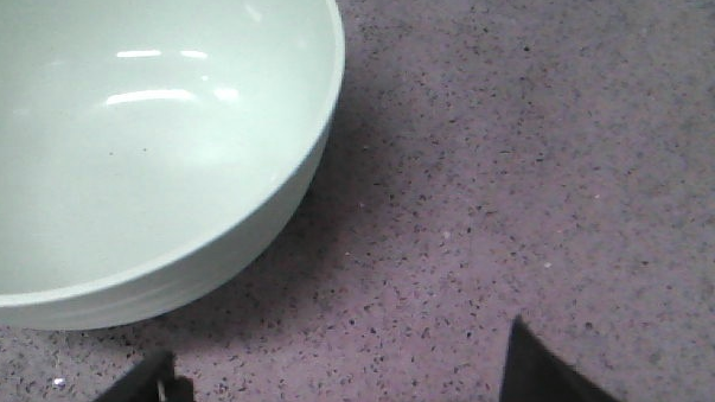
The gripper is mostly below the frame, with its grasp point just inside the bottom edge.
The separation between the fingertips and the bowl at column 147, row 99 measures 9 in.
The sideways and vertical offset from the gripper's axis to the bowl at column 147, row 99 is 4 in left and 1 in up.
